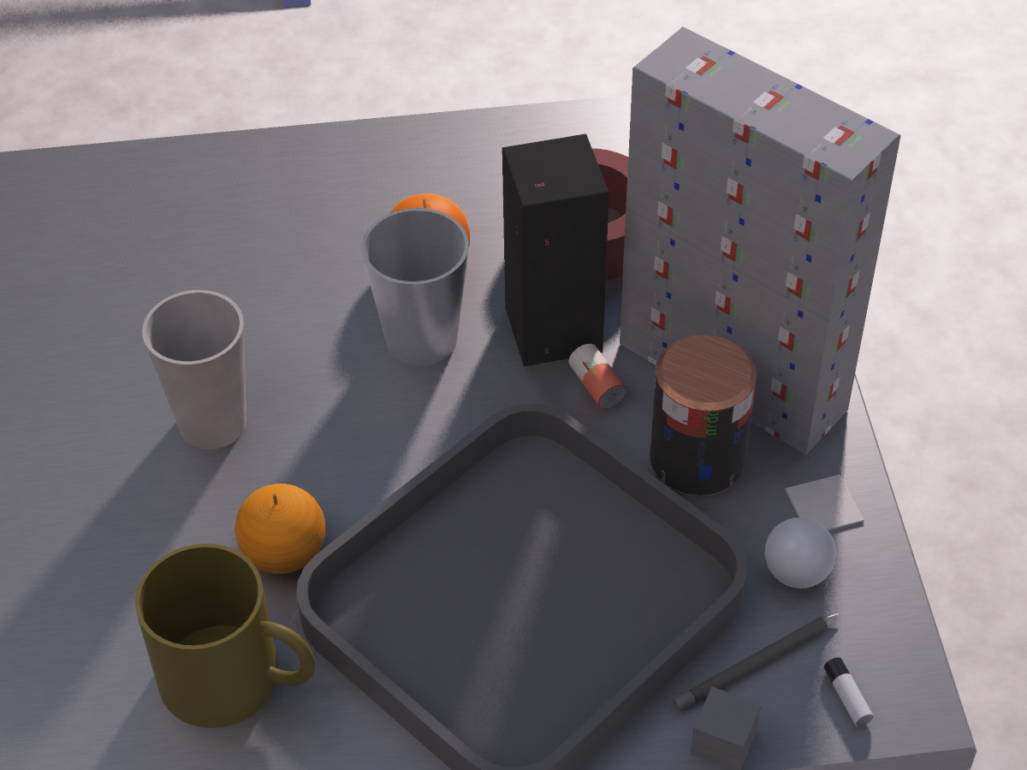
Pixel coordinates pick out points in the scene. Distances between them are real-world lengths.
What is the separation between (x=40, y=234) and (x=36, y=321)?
0.103 metres

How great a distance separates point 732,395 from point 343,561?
311mm

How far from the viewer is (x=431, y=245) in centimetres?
152.9

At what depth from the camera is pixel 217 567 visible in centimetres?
132.2

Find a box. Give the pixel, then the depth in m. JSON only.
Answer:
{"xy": [753, 226], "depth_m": 1.354}

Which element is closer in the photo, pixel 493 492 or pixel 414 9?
pixel 493 492

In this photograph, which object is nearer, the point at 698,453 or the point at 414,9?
the point at 698,453

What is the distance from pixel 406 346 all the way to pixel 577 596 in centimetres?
26.5

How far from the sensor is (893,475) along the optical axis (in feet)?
8.149

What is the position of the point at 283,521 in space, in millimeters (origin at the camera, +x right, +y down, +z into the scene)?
(-166, 99, 1371)

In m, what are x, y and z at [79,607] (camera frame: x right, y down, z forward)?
(-0.320, 0.163, 1.395)

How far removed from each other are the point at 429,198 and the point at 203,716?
48.9cm

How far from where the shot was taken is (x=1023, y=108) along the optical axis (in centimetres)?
295.2

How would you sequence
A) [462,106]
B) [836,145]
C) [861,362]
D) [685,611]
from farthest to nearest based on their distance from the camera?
1. [462,106]
2. [861,362]
3. [685,611]
4. [836,145]

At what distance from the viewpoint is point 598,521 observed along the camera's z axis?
1.437m

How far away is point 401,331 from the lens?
1.510 m

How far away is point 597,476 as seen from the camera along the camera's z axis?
1.465 m

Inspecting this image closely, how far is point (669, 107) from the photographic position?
1.336 m
